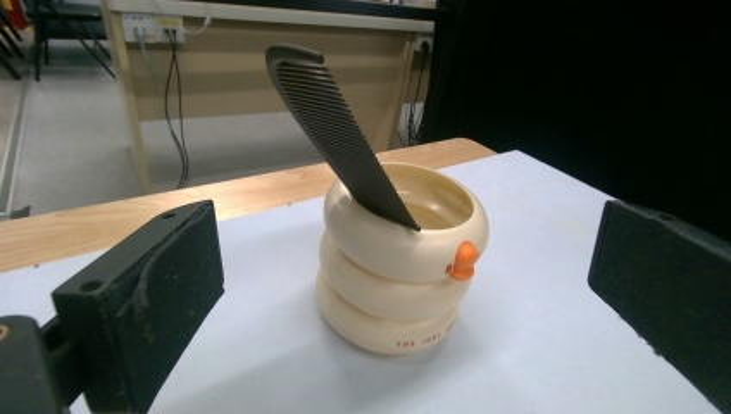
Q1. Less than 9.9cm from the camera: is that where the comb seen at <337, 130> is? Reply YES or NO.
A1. NO

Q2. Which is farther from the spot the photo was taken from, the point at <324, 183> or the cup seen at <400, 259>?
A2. the point at <324, 183>

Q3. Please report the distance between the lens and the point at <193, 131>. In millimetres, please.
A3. roughly 2057mm

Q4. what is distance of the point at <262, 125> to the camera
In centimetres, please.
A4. roughly 224.7cm

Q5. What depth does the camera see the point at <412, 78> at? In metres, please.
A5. roughly 1.827m

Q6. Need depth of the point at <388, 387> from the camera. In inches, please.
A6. roughly 8.9in

